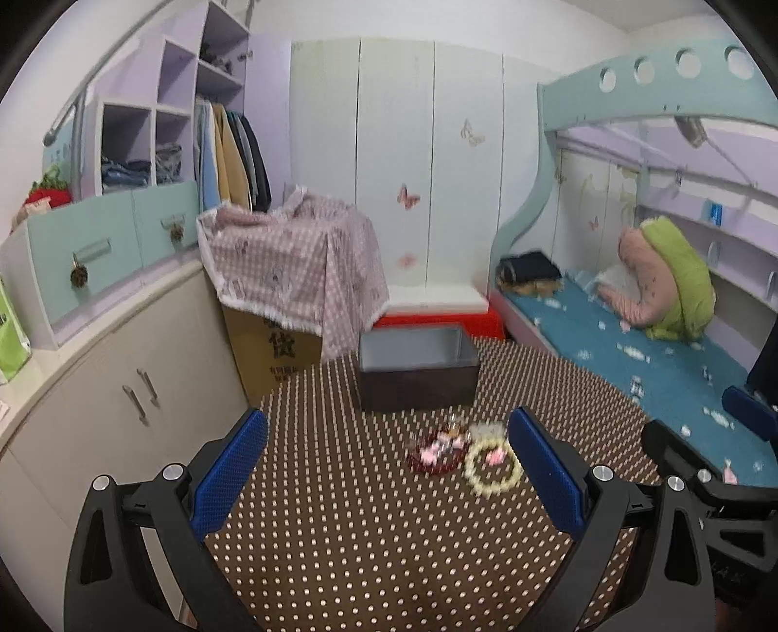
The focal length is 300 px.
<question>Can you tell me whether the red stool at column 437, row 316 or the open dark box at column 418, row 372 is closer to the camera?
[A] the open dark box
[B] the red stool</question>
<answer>[A]</answer>
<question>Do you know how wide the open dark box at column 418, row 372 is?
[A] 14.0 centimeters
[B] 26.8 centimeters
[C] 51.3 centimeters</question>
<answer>[A]</answer>
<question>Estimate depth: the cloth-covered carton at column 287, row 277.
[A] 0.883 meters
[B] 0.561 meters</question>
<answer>[A]</answer>
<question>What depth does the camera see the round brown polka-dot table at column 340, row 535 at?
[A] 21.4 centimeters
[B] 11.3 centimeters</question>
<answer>[A]</answer>
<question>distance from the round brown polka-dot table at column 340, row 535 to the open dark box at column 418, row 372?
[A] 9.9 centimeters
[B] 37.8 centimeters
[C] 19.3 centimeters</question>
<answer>[C]</answer>
